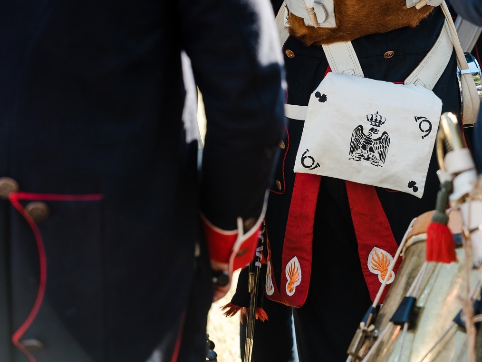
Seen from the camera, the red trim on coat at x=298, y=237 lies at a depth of 248 cm.
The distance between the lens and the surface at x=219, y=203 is 183 cm.
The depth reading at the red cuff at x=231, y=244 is 188 cm.
